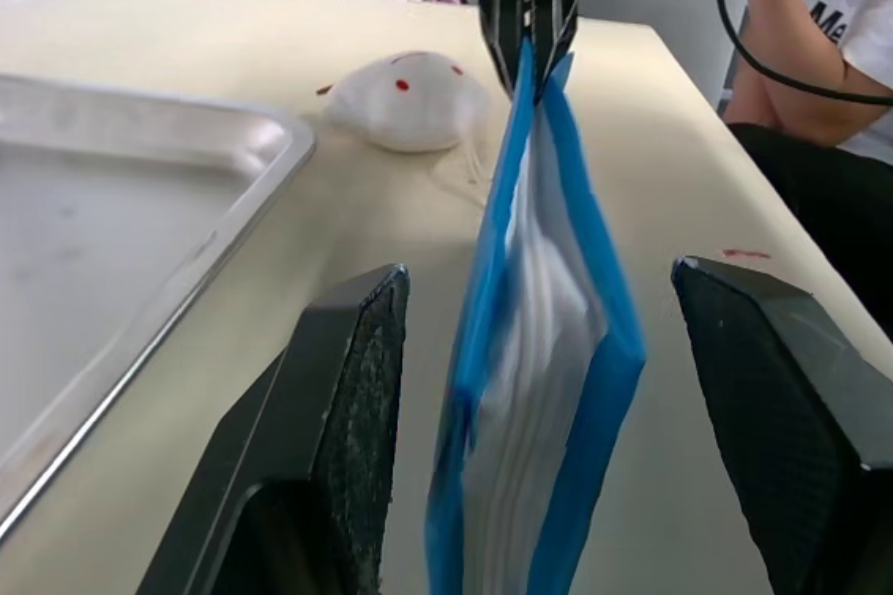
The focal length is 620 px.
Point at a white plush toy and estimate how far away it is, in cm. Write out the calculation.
Pixel: (414, 101)
Opposite edges: (328, 102), (488, 102)
Size in the image = 488 - 328 = 160 px
True size: about 8.7 cm
Distance = focal length * true size / size in the image = 620 * 8.7 / 160 = 33.7 cm
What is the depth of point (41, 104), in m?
0.306
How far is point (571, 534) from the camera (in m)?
0.089
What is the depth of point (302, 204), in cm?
27.0
